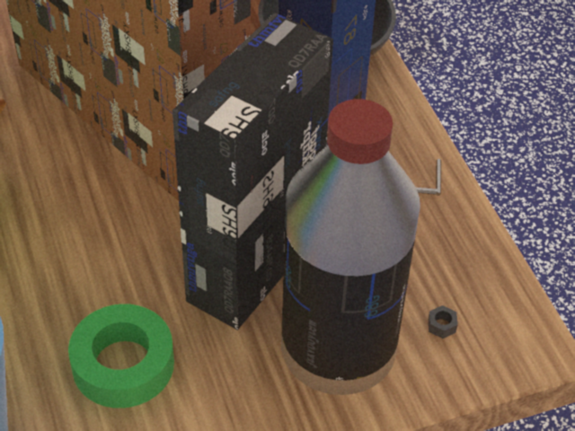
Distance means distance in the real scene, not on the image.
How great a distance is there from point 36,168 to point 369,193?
0.295 meters

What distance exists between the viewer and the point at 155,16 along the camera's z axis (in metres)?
0.651

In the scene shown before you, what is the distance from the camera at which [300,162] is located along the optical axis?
0.661 meters

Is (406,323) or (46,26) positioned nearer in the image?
(406,323)

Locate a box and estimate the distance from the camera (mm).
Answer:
(247, 162), 598 mm

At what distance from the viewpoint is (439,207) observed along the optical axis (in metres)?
0.760

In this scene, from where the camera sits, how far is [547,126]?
83.47 inches

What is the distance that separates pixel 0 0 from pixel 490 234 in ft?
1.335

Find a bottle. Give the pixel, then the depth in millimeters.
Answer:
(348, 254), 572 millimeters

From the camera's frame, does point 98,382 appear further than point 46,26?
No

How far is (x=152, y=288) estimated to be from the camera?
713 millimetres

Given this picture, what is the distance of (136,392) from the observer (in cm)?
64.9

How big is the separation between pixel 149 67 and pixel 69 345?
0.166m

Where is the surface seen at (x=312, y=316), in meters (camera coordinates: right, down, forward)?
(0.013, 0.053, 0.619)

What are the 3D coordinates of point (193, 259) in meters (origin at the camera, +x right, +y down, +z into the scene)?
(-0.053, 0.025, 0.669)

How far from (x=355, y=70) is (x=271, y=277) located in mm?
148

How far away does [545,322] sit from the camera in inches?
27.66

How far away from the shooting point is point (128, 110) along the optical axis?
2.432 ft

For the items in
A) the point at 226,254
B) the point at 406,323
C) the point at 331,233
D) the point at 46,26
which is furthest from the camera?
the point at 46,26
